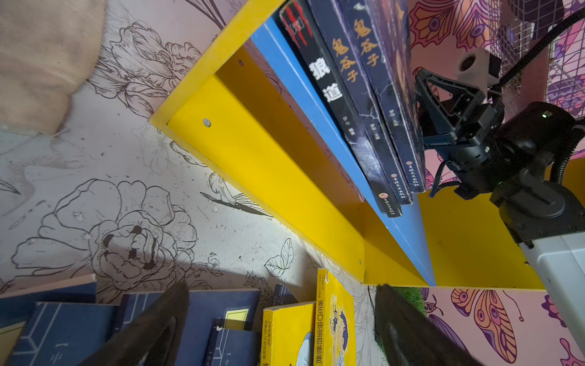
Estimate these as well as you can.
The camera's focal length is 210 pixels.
Input: Sweeping upward from the bottom border of the picture, would the dark book @ [295, 20] be reached after the yellow book @ [289, 321]?
Output: yes
Input: Which direction, left or right, would you tug the beige glove @ [49, 31] to get it nearer the middle of the image?
Output: right
Input: Turned upside down, would this picture show the beige glove @ [49, 31] on the gripper's left?
Output: no
